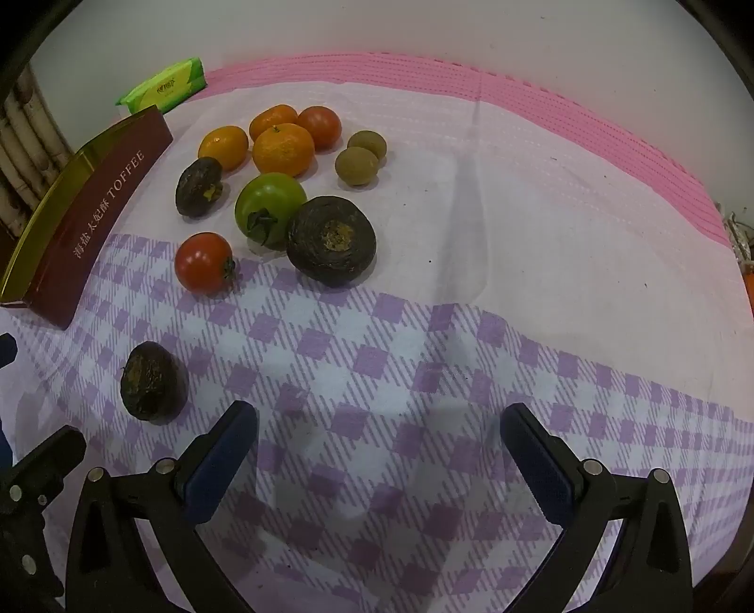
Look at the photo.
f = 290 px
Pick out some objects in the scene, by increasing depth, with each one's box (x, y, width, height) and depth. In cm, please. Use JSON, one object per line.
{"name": "dark dried fruit", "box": [120, 341, 61, 80], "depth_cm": 9.4}
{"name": "red cherry tomato", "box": [174, 232, 61, 63], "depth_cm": 11.6}
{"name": "dark dried fruit", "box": [287, 196, 89, 91], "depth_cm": 11.9}
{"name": "green tomato", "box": [235, 173, 72, 76], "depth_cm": 12.0}
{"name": "dark dried fruit", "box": [175, 157, 48, 62], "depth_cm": 13.8}
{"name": "small orange citrus fruit", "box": [252, 123, 63, 54], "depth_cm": 14.6}
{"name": "small orange citrus fruit", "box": [197, 125, 52, 47], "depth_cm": 15.6}
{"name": "small orange citrus fruit", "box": [249, 104, 49, 37], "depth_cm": 16.2}
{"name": "red cherry tomato", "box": [296, 106, 46, 44], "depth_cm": 16.3}

